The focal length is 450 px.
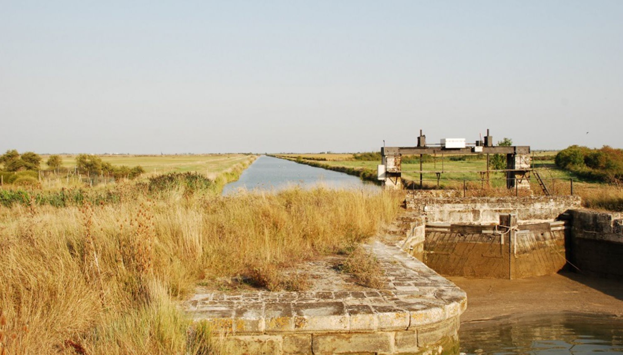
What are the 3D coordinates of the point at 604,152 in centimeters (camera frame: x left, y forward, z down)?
(-2451, 3741, -211)

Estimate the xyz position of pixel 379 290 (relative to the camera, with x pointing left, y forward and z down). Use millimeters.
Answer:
(-860, 5625, 1418)

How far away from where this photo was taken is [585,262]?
40.2ft

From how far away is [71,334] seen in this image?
4188 mm

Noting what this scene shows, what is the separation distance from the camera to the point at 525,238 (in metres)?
12.1

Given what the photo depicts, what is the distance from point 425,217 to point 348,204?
2.84m

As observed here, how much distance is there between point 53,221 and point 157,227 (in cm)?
171

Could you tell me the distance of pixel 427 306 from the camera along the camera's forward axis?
16.6 ft

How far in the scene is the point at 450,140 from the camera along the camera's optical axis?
14.2 m

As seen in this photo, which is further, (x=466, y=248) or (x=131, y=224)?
(x=466, y=248)

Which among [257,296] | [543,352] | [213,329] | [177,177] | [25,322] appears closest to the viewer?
[25,322]

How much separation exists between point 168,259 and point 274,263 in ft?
4.82

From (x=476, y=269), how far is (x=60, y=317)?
10207mm

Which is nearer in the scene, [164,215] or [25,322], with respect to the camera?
[25,322]

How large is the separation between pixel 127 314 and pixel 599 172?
3334cm

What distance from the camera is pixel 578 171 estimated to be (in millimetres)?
33156

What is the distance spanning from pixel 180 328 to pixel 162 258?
5.96ft

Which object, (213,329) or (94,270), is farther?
(94,270)

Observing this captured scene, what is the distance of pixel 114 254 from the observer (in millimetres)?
6023

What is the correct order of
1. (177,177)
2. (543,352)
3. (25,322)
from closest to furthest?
1. (25,322)
2. (543,352)
3. (177,177)

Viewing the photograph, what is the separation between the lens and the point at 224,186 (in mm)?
31719

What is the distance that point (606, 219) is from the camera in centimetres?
1155

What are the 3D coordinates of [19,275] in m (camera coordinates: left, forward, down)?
(3.32, 5.09, 1.11)
